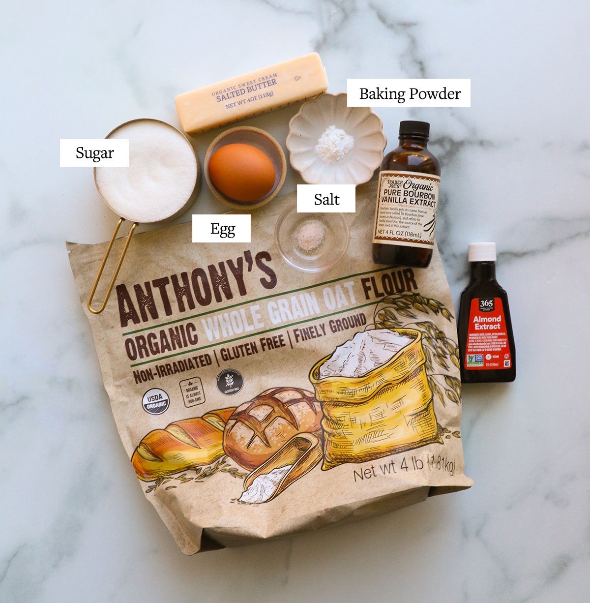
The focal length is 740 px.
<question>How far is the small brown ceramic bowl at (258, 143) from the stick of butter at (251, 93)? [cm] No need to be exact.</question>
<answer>4cm</answer>
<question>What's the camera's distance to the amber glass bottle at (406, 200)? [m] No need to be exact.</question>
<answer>0.56m</answer>
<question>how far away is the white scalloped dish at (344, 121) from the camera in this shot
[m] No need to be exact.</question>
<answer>0.59m</answer>
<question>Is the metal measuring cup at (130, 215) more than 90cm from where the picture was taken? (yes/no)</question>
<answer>no</answer>
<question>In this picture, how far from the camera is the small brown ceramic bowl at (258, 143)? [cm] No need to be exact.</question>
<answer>59cm</answer>
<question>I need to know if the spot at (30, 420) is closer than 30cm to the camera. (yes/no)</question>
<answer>no</answer>
